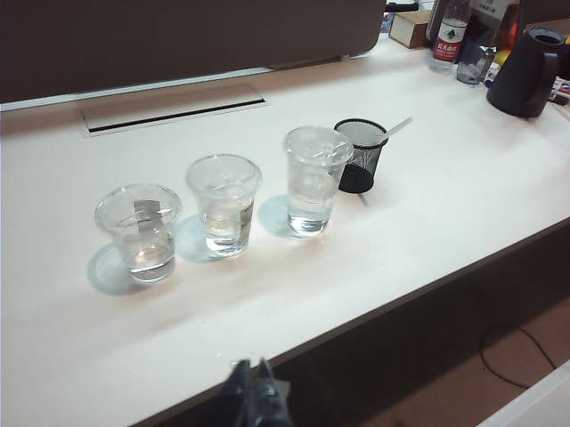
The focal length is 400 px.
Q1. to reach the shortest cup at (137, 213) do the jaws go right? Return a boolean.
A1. false

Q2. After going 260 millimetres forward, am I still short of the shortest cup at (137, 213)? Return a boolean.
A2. true

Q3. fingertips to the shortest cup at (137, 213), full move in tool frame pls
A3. 178 millimetres to the left, 154 millimetres down, 355 millimetres forward

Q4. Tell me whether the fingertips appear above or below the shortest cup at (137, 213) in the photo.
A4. below

